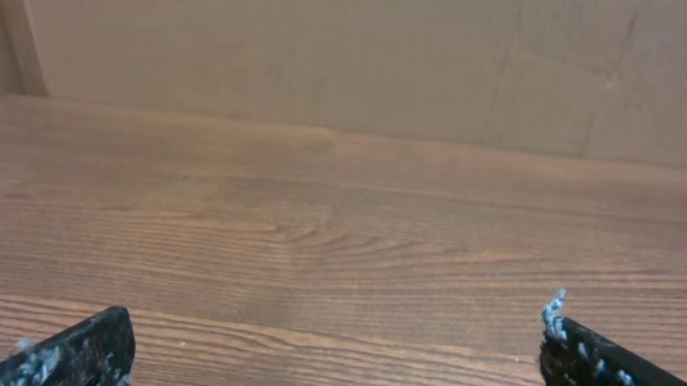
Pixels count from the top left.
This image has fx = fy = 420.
What's the distance from my viewpoint to pixel x=610, y=31?
=> The depth of pixel x=610, y=31 is 20.8 inches.
Camera distance of pixel x=103, y=241?
=> Pixel x=103, y=241 has a depth from the camera of 14.4 inches.
Estimate the distance between the camera and pixel x=265, y=381.
=> The depth at pixel x=265, y=381 is 10.5 inches.
